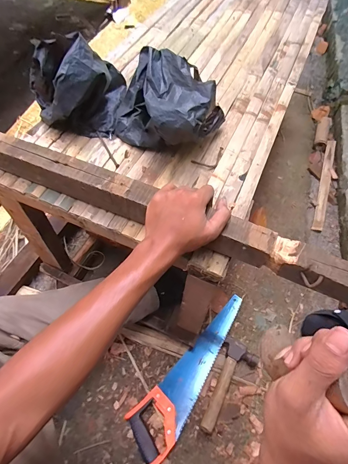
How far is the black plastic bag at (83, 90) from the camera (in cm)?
55.4
